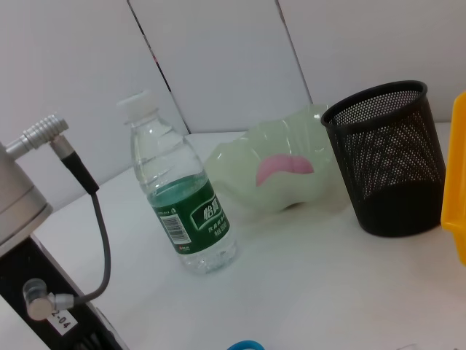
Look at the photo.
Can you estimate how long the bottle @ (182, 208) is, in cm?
17.6cm

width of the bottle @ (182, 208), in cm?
5.8cm

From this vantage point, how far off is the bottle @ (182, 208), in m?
0.394m

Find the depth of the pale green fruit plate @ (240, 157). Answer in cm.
57.9cm

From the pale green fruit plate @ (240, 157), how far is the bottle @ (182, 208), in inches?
7.9in

